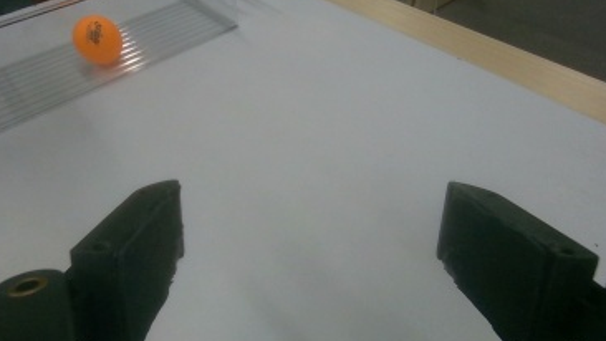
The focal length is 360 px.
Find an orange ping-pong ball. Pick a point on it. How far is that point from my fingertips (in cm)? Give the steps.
Where the fingertips would meet: at (306, 198), depth: about 11.2 cm
Orange ping-pong ball: at (96, 32), depth: about 30.5 cm
Forward = object depth - fingertip depth = 30.5 - 11.2 = 19.3 cm
Right of the fingertips: about -16.3 cm
Down from the fingertips: about -13.0 cm
Distance = sqrt(forward^2 + right^2 + down^2) = sqrt(19.3^2 + (-16.3)^2 + (-13.0)^2) = 28.4 cm
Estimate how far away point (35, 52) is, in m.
0.346
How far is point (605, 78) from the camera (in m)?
1.384
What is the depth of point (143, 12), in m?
0.392
